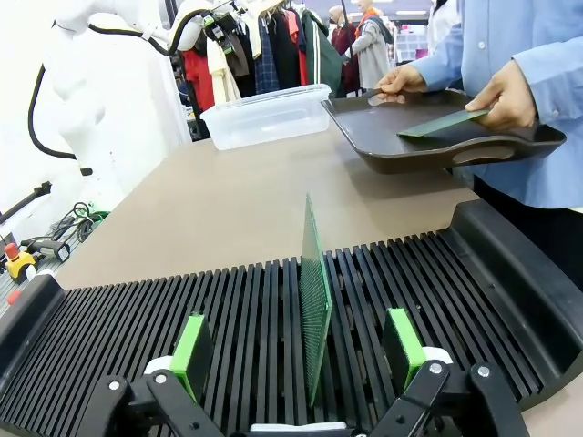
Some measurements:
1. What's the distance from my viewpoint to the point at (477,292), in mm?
211 millimeters
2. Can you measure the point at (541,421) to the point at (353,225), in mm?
270 millimeters
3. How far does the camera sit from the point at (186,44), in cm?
85.9 centimeters
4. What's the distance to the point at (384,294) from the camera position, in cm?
23.2 centimeters
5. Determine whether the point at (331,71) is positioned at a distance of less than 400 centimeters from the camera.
yep
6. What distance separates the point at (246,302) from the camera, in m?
0.248 meters
